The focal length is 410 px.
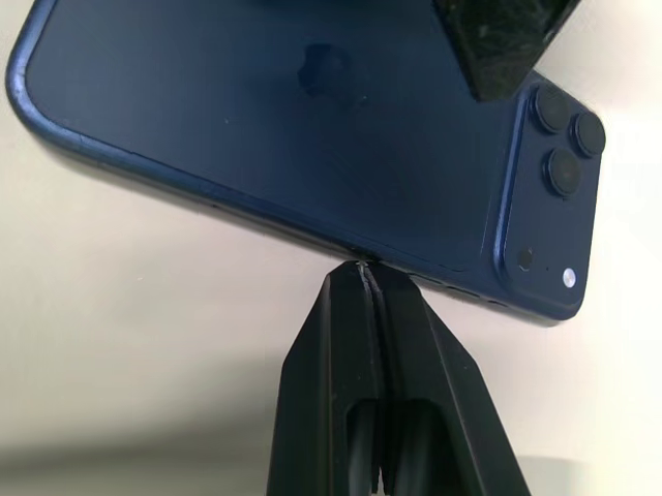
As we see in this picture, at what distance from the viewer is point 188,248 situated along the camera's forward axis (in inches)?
3.84

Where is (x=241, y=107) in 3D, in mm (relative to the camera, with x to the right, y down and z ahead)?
(-19, -31, 90)

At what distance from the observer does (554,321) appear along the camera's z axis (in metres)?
0.147

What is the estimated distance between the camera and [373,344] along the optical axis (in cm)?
6.5

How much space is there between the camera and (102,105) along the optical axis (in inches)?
3.17

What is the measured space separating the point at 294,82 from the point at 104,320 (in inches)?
2.73

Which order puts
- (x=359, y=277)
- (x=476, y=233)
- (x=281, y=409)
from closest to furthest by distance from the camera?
(x=281, y=409)
(x=359, y=277)
(x=476, y=233)

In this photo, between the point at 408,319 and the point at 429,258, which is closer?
the point at 408,319

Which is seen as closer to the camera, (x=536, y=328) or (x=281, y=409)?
(x=281, y=409)

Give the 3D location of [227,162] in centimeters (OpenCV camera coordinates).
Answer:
(-2.1, -1.8, 8.8)

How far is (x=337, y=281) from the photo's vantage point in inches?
3.20

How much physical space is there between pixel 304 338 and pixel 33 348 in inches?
2.40

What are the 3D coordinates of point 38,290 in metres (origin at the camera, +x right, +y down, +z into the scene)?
(-0.061, 0.009, 0.086)

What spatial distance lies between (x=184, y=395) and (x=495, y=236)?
0.095 m

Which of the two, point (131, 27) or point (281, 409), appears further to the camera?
point (131, 27)

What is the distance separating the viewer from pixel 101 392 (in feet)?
0.291

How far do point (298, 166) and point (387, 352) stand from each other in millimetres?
48

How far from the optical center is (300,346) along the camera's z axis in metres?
0.067

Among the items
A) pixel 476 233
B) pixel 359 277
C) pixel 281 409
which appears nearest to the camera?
pixel 281 409

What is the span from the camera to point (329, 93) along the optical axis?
0.320ft

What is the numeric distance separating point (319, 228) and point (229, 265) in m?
0.024

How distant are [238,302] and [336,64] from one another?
2.47 inches

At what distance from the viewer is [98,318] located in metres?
0.090
